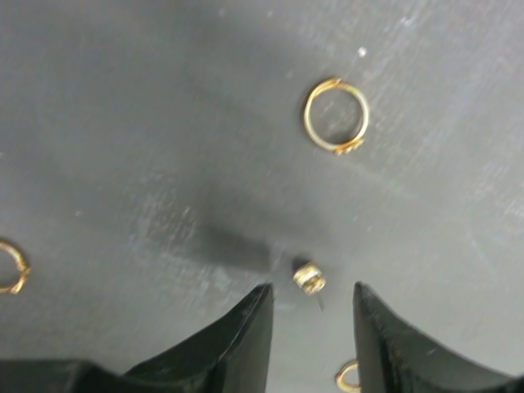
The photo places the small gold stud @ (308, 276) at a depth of 6 in.
